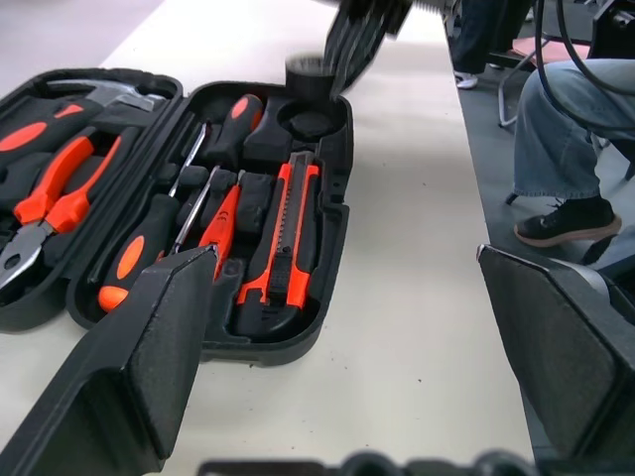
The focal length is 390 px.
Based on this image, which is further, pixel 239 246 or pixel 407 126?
pixel 407 126

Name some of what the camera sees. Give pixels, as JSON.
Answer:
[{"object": "roll", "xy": [313, 72]}]

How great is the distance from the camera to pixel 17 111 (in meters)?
0.306

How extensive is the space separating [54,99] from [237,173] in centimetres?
17.3

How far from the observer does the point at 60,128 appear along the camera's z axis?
0.939 feet

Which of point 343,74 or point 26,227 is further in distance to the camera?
point 343,74

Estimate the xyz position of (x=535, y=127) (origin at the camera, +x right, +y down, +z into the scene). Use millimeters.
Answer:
(492, -255, 871)

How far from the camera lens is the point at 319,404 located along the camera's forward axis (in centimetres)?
19.5

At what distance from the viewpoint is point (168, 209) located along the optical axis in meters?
0.250

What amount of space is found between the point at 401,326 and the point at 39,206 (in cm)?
23.3

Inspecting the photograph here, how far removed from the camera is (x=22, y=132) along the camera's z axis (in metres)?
0.277

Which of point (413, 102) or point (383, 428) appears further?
point (413, 102)

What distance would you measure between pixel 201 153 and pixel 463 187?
7.96 inches

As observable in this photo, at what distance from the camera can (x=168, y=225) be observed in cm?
24.4

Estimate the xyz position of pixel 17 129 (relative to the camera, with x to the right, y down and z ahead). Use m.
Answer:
(-0.224, -0.083, 0.288)

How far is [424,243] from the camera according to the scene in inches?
10.42

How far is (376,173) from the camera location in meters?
0.309

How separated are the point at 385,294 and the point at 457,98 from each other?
9.82 inches
